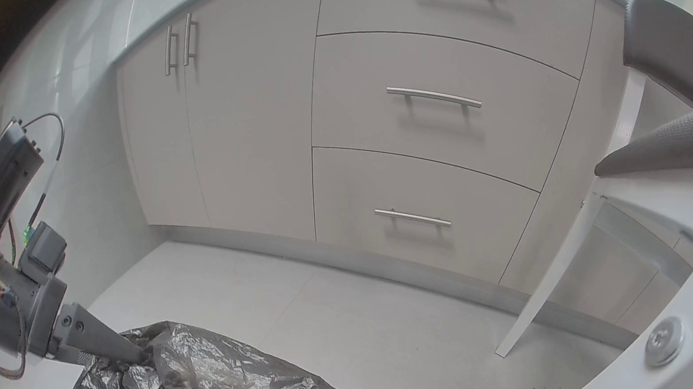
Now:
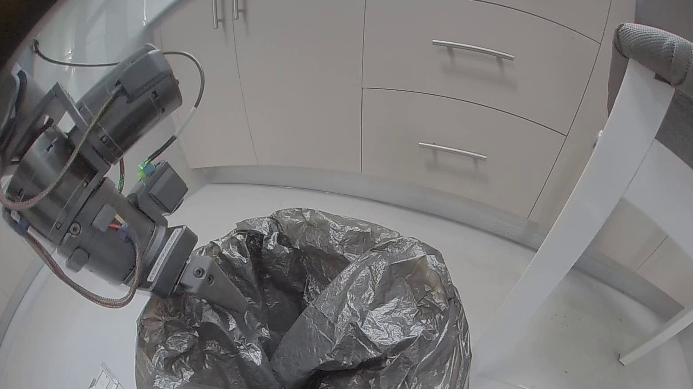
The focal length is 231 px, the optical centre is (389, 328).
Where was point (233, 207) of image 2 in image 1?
[189, 269]
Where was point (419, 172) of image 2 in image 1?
[378, 240]
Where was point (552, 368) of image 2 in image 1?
out of view
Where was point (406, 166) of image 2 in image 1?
[364, 234]
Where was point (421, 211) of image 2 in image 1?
[383, 278]
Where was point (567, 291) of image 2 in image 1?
[544, 356]
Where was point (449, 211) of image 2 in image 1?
[414, 278]
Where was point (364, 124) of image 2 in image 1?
[316, 188]
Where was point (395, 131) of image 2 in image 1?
[349, 196]
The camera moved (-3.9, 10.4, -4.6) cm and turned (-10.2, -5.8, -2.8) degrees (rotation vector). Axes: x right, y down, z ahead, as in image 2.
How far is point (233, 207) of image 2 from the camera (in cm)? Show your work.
In image 1: (189, 269)
Lens distortion: too large to triangulate
Depth by eye: about 64.5 cm
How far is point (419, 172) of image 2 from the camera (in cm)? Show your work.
In image 1: (378, 240)
Lens distortion: too large to triangulate
Depth by eye: about 50.8 cm
